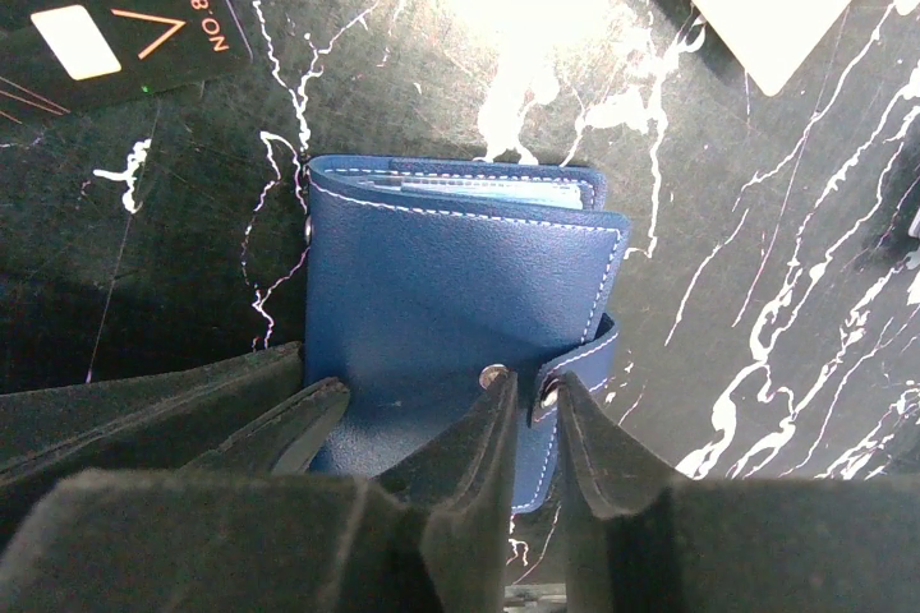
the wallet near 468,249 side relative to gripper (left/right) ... left
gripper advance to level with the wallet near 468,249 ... 0.012 meters
